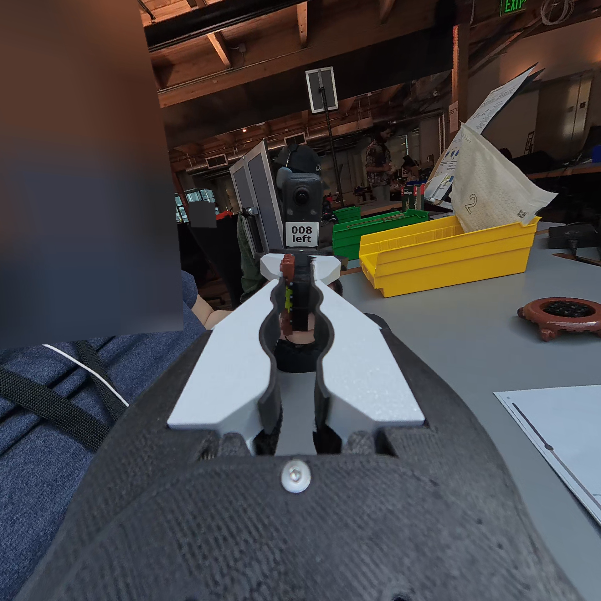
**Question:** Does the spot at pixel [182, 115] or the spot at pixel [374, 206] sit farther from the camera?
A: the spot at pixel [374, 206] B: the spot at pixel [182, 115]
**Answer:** B

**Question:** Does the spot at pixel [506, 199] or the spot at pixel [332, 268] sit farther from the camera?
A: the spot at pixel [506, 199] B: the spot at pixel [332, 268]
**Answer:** A

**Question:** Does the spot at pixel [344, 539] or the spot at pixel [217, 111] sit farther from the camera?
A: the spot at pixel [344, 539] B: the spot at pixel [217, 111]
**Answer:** B

